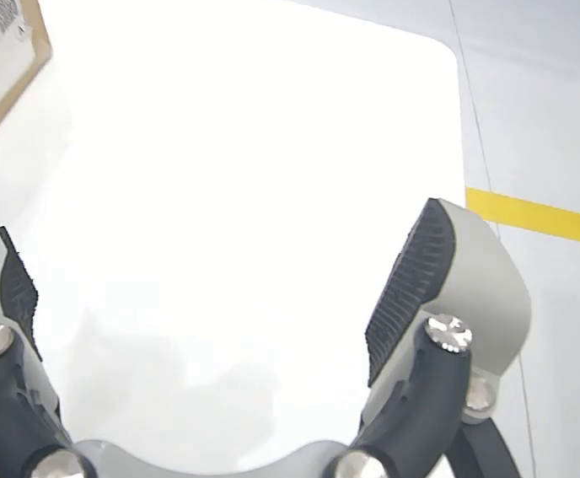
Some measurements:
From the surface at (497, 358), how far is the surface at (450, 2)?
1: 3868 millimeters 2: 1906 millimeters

2

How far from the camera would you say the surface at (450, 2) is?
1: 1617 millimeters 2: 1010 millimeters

1

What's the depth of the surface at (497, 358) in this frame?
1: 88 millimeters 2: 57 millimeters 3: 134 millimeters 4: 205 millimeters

1

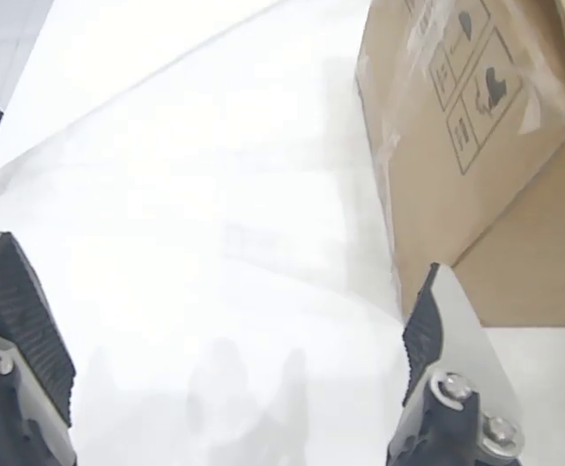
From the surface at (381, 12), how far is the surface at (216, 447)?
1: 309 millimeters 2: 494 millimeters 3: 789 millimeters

1

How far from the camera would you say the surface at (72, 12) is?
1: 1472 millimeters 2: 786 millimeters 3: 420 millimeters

3

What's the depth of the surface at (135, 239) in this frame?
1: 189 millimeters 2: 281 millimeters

2

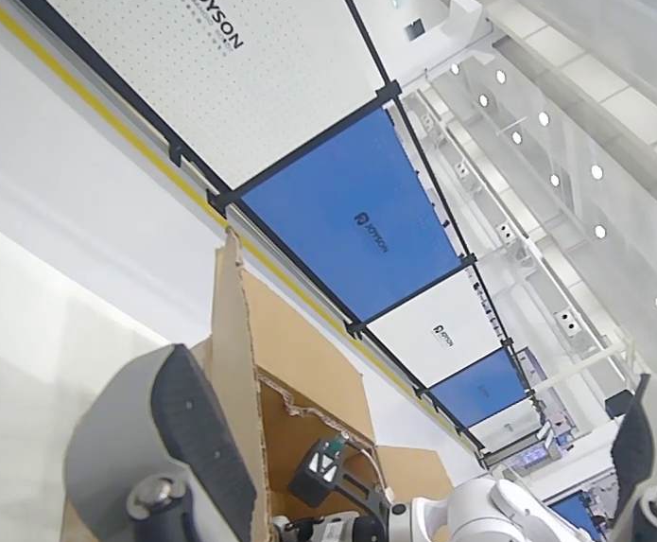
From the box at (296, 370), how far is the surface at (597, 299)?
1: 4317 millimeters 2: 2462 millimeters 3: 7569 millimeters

3

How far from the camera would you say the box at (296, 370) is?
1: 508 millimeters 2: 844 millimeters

1

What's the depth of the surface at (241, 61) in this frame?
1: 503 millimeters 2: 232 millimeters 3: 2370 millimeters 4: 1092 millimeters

3

